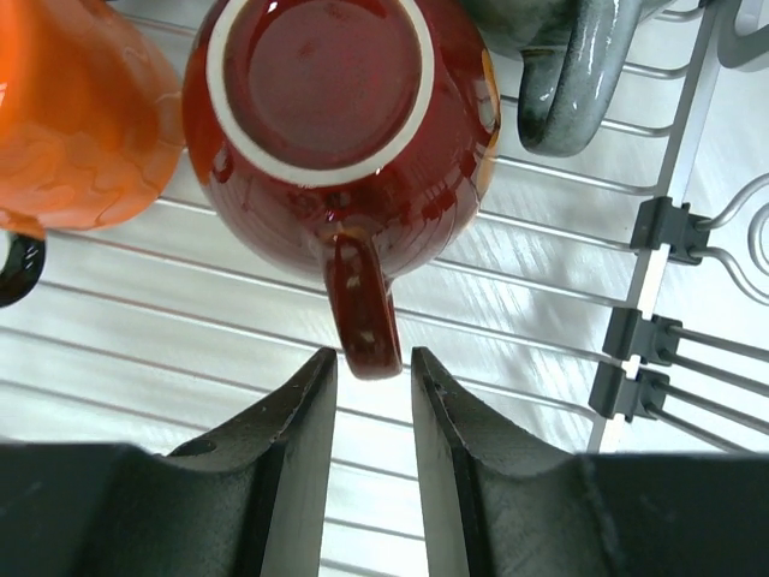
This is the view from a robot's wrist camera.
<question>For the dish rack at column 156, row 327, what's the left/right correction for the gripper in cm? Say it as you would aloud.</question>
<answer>Left by eleven centimetres.</answer>
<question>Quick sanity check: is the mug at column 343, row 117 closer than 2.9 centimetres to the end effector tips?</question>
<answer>No.</answer>
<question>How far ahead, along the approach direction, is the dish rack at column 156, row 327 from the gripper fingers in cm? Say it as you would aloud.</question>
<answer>Six centimetres.</answer>
